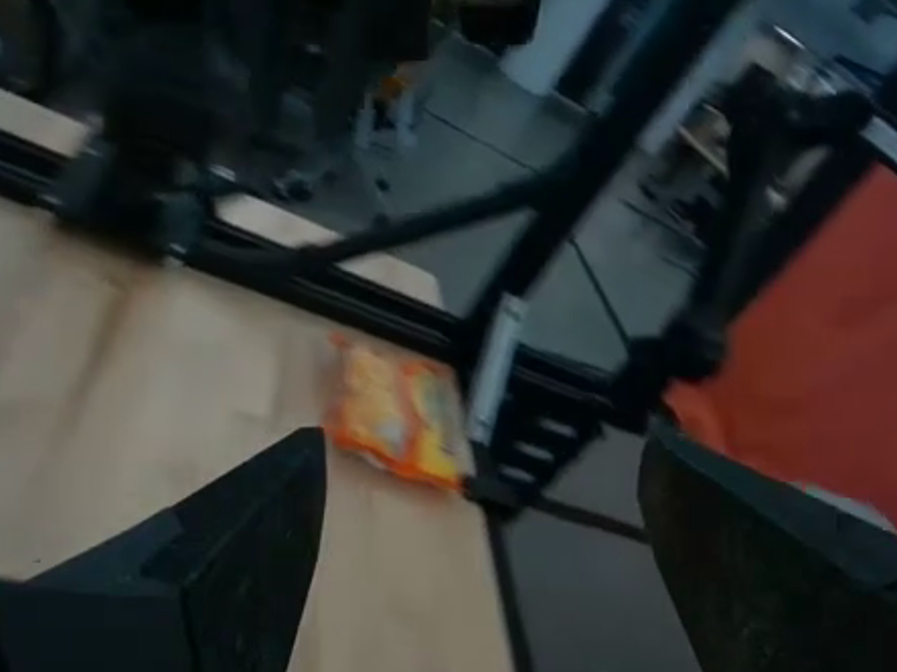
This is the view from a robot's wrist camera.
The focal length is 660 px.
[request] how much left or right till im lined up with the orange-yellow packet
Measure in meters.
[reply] left by 0.047 m
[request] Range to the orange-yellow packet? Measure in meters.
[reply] 0.554 m
